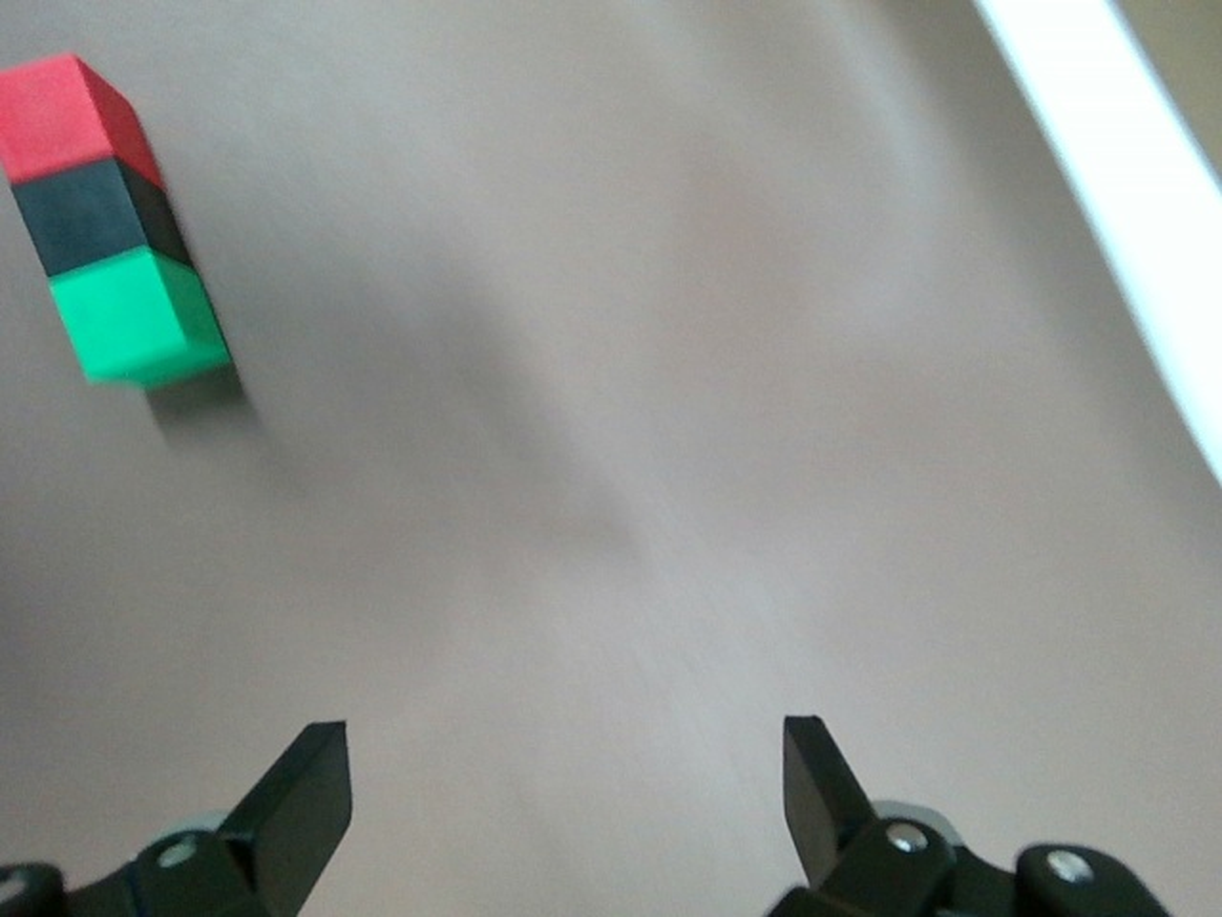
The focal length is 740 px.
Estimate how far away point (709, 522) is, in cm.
30.4
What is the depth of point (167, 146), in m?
0.279
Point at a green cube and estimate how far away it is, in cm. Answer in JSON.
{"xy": [138, 316], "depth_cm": 23.4}
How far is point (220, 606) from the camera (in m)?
0.282
